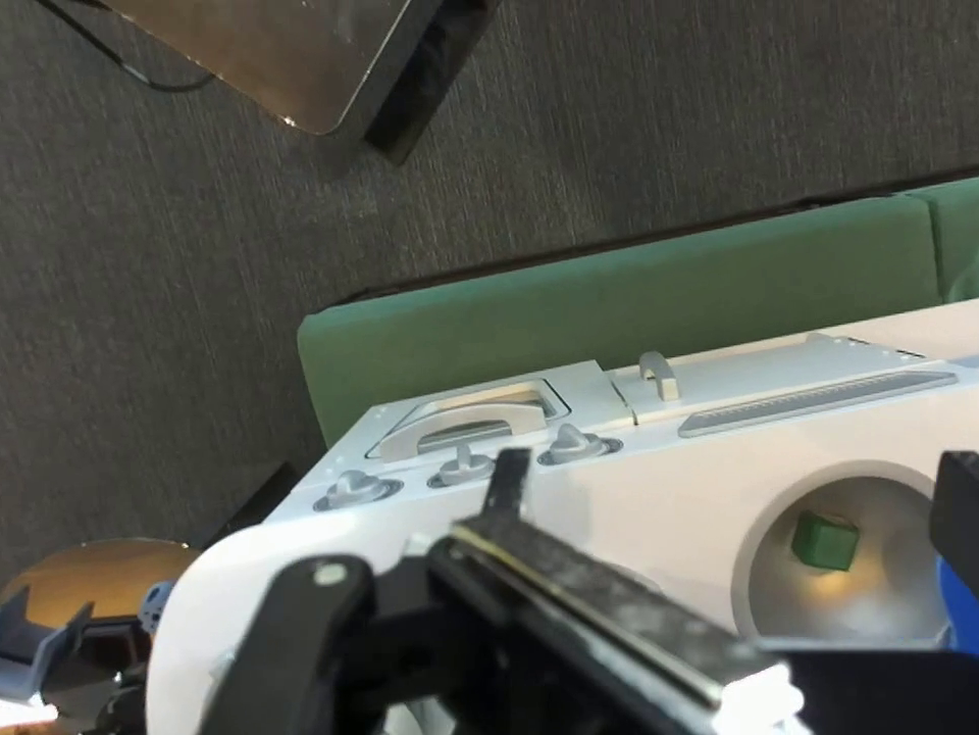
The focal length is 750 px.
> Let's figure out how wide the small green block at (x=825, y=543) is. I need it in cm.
4.3 cm.
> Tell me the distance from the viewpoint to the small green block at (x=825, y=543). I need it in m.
0.480 m.
